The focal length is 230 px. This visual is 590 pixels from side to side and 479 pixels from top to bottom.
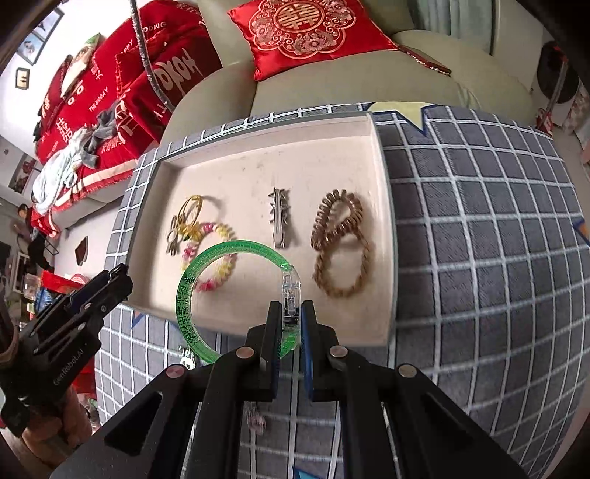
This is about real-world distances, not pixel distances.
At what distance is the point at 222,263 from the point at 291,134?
0.16 m

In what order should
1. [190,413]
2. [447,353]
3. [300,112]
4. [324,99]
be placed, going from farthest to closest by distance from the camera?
[324,99]
[300,112]
[447,353]
[190,413]

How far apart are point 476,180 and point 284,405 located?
0.930 ft

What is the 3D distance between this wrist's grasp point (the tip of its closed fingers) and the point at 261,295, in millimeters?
72

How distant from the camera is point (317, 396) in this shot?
6.0 centimetres

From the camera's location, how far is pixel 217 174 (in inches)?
10.31

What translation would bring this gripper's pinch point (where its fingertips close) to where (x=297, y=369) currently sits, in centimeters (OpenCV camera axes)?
(0.6, 6.2, 4.2)

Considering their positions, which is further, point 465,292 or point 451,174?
point 451,174

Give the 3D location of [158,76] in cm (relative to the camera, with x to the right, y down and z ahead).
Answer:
(-48.0, -64.5, 54.2)

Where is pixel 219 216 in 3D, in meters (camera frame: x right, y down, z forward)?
(-0.076, -0.038, 0.238)

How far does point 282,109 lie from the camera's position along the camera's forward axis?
0.42 m

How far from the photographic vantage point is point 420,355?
0.14 metres

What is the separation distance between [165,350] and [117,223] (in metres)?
0.25

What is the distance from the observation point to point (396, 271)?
14.2cm

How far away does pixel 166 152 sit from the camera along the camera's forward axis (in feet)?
1.08

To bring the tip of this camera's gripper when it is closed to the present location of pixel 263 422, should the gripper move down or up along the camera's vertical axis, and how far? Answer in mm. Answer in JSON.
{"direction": "down", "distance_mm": 119}

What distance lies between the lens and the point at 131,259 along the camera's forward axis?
238mm

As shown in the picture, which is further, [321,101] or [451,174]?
[321,101]

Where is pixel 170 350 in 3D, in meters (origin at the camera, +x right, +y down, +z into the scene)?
(-0.136, 0.113, 0.216)

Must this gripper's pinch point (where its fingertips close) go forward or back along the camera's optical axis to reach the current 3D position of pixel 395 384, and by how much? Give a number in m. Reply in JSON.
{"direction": "back", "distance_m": 0.072}

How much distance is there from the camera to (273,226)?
21.3 cm

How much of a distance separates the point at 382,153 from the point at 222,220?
6.78 inches

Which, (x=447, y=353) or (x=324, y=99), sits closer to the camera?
(x=447, y=353)

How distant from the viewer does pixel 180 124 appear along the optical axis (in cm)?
44.4

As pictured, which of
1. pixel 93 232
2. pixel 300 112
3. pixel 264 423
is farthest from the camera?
pixel 93 232

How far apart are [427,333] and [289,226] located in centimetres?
15.2

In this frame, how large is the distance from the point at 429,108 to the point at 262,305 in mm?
299
